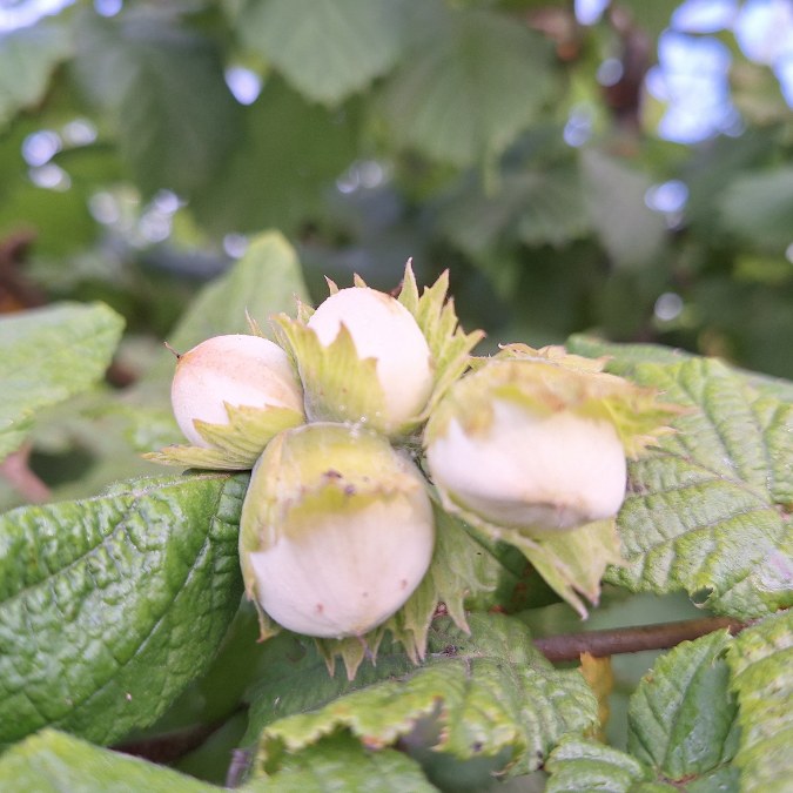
<question>How far does the white hazelnut shell at (532,468) extend at its longest? (Unit: cm)</question>
<answer>1.7</answer>
<question>How long is the hazelnut cluster at (377,436)? (Unit: cm)</question>
<answer>4.5</answer>
<question>I need the actual distance from the brown branch at (631,638) to the hazelnut cluster at (377,436), not the on-screen one. (Unit: cm)</question>
<answer>3.9</answer>
<question>Tell me the distance from the camera to the hazelnut cluster at (377,436). (Unit: cm)</question>
<answer>12.3</answer>
